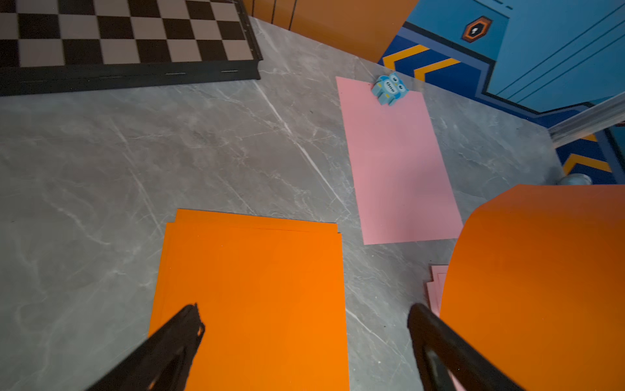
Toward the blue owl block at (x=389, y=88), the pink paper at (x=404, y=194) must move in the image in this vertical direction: up.
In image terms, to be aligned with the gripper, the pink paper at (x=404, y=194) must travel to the left.
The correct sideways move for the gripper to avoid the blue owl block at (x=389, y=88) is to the left.
